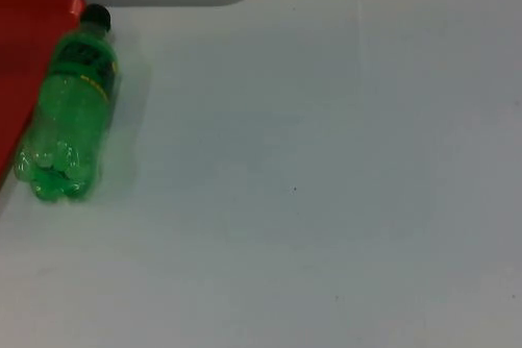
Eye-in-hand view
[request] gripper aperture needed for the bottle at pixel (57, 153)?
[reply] ~6.2cm
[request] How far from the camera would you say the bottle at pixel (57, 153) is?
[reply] ~50.5cm
